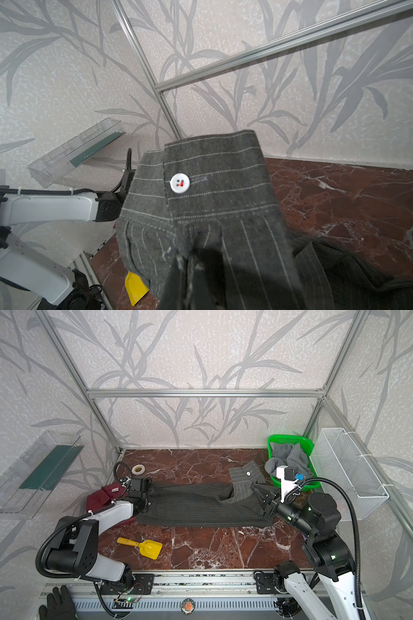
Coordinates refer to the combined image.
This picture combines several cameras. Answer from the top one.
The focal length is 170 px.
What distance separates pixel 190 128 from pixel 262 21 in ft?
1.897

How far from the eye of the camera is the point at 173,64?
79.4 centimetres

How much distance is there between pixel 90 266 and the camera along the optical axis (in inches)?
25.02

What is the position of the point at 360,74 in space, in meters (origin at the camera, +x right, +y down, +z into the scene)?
(0.390, -0.194, 0.505)

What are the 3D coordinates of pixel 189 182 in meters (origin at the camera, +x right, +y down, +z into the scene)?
(-0.011, 0.015, 0.102)

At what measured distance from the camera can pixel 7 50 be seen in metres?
0.499

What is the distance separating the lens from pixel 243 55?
1.895 feet

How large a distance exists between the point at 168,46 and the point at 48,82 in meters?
0.497

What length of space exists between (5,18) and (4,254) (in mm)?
689

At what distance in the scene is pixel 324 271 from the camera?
16.22 inches

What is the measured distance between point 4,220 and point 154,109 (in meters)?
0.761

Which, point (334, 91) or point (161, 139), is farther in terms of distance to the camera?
point (161, 139)

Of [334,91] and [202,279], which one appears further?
[334,91]

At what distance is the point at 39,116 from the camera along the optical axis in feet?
1.881

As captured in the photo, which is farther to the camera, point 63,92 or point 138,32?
point 138,32

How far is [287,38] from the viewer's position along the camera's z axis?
0.500 meters

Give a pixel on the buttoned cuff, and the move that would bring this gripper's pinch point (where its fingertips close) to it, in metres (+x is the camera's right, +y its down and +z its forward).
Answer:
[210,182], offset (0.015, -0.036, 0.007)

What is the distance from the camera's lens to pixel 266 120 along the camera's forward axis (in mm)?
720
